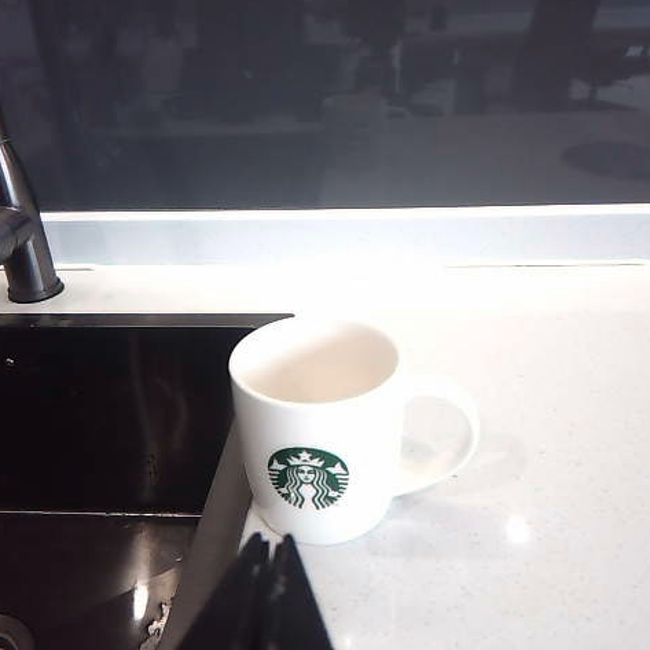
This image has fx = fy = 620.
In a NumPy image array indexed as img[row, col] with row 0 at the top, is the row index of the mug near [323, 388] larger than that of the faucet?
yes
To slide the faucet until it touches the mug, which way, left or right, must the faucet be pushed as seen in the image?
right
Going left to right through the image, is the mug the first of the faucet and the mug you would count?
no
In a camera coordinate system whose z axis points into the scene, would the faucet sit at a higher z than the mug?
yes
